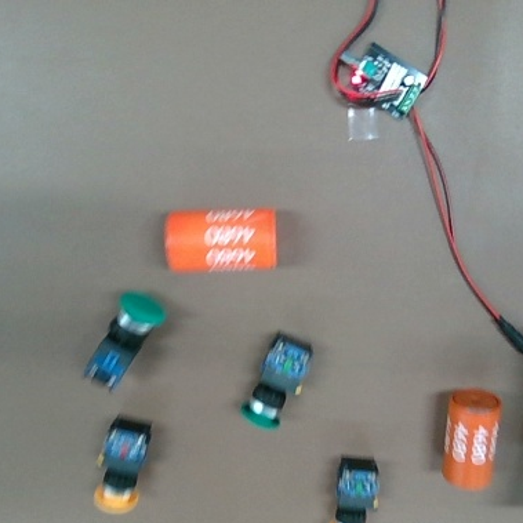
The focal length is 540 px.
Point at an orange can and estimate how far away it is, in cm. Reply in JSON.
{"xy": [204, 240], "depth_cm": 39.7}
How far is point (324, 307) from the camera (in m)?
0.46
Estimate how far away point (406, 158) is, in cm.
42.3
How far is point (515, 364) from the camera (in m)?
0.49
